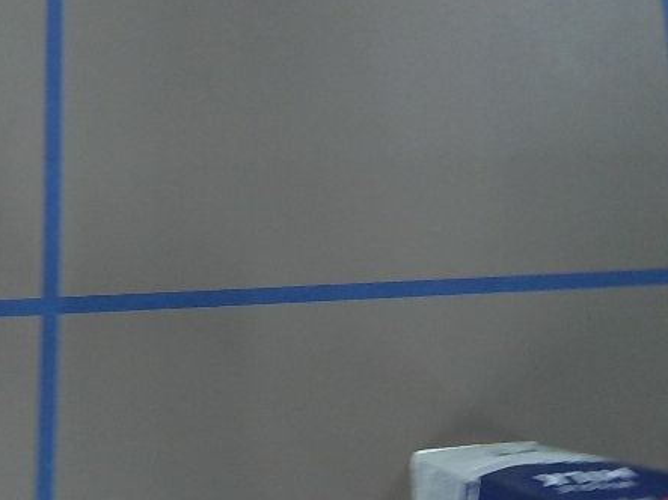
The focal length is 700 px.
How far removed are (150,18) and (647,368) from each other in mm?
380

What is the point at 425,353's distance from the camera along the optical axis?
429 mm

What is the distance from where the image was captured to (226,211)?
42.2 centimetres

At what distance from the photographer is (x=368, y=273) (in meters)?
0.432

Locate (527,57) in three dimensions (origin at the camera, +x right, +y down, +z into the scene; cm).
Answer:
(12.6, -12.6, 47.7)

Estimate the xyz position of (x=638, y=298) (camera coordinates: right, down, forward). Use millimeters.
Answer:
(193, 32, 461)

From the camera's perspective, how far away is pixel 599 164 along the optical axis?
473 mm

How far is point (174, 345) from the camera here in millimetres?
402

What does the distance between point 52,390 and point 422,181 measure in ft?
0.840

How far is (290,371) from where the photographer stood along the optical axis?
1.351ft

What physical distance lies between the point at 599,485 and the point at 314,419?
0.177 meters

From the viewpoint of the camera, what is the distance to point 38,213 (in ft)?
1.315

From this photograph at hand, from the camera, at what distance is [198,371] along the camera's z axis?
40.2 cm

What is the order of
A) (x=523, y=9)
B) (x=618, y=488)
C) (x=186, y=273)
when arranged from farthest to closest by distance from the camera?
(x=523, y=9) → (x=186, y=273) → (x=618, y=488)

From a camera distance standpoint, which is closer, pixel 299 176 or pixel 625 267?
pixel 299 176

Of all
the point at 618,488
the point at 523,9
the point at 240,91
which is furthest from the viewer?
the point at 523,9

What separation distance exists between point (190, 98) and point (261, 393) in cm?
18.5

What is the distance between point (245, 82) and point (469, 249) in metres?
0.174

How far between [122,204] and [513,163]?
0.246 m

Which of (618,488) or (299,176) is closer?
(618,488)

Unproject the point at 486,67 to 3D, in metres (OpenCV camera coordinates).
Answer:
(0.098, -0.119, 0.471)

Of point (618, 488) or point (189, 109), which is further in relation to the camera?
point (189, 109)

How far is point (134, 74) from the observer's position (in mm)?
427
